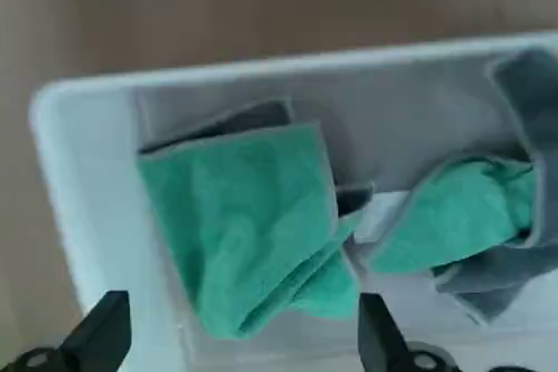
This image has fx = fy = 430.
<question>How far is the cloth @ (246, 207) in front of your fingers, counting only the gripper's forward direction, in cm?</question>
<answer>9.6</answer>
